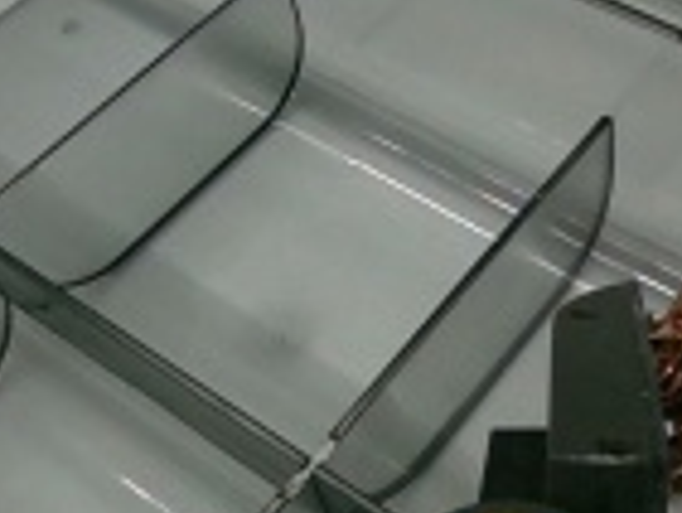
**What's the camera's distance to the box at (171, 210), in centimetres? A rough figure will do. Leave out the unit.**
17

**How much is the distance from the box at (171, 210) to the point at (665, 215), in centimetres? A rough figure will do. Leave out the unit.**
7

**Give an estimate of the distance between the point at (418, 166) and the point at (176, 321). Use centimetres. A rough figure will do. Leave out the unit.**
4

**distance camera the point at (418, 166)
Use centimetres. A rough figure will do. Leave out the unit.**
17

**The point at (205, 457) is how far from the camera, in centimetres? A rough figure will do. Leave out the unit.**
14

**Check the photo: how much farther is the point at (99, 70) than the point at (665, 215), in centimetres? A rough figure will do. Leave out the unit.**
4

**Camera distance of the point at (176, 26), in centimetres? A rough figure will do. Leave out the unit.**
20

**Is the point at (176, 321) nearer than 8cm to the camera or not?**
nope

